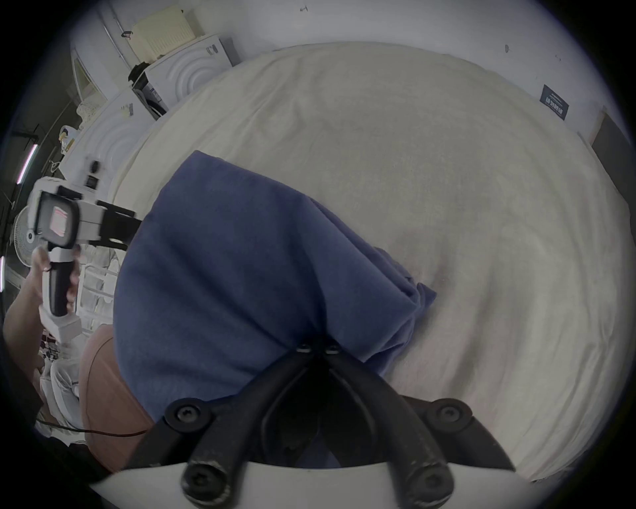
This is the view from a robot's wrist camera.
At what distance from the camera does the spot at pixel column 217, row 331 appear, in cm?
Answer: 13.0 cm
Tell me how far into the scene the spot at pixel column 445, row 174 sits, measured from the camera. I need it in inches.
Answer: 4.5 in
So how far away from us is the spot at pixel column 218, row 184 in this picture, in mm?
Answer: 157 mm
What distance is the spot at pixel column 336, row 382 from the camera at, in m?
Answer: 0.071 m
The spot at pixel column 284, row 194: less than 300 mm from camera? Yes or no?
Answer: Yes
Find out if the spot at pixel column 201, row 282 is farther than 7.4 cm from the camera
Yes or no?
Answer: Yes
